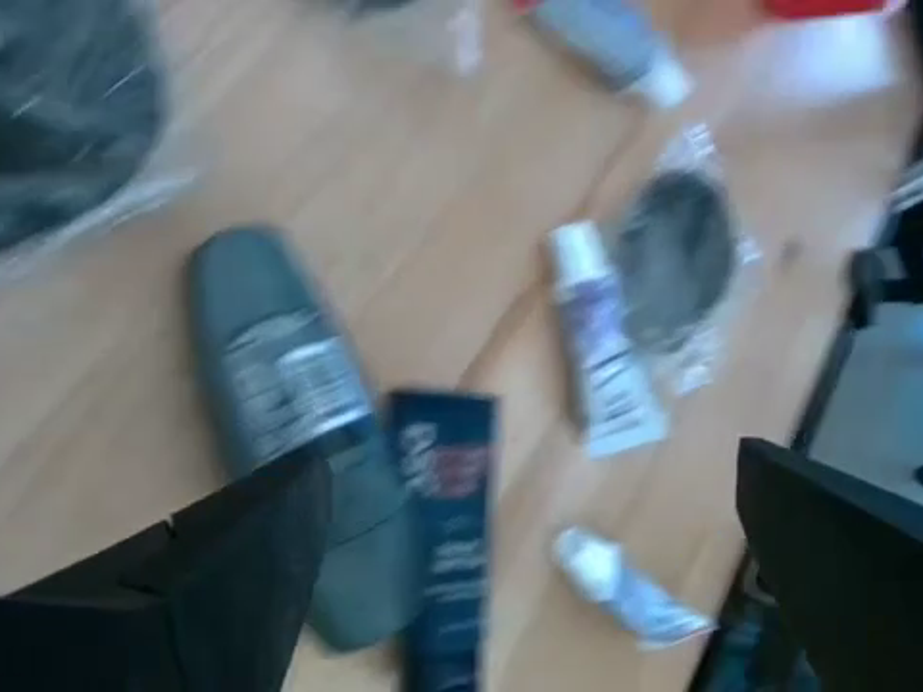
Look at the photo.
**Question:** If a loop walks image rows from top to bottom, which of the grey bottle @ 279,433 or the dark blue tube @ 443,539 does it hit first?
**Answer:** the grey bottle

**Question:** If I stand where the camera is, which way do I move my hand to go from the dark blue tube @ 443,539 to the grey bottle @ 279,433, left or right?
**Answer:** left

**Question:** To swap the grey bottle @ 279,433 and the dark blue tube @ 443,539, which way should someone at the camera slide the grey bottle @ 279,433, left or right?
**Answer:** right

